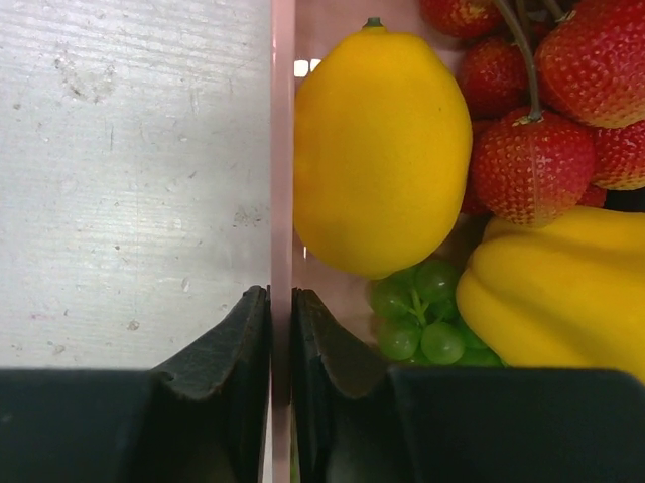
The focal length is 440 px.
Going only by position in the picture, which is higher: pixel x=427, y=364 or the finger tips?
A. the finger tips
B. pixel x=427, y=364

A

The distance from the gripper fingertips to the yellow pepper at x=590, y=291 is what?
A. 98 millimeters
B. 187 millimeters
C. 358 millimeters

A

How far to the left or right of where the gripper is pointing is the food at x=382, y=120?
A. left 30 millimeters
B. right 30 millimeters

B

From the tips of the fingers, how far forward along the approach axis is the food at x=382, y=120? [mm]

26 millimeters

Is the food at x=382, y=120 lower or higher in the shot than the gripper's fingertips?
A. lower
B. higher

B

